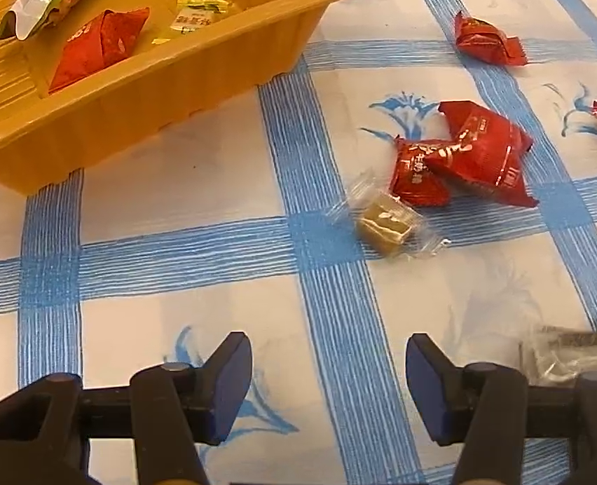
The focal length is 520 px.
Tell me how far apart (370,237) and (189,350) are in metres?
0.084

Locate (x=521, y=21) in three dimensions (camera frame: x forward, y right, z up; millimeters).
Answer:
(307, 150, 149)

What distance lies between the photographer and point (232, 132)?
0.798 feet

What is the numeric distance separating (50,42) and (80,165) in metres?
0.111

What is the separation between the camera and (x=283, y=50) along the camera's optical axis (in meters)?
0.240

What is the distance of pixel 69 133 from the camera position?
0.194m

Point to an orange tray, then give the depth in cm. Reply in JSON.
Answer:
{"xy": [273, 18], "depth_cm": 19.1}

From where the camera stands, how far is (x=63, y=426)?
0.076m

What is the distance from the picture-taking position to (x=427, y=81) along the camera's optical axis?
10.58 inches

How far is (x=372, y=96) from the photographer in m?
0.259

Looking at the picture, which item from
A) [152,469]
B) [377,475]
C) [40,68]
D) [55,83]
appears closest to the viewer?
[152,469]

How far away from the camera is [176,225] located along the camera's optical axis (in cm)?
21.7

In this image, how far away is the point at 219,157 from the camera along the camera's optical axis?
0.772 ft

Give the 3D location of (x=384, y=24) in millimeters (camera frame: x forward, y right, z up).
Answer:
(293, 51, 131)

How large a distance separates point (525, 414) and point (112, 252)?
0.176 meters

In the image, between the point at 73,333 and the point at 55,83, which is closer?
the point at 73,333

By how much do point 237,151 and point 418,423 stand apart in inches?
5.59

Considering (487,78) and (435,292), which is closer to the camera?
(435,292)
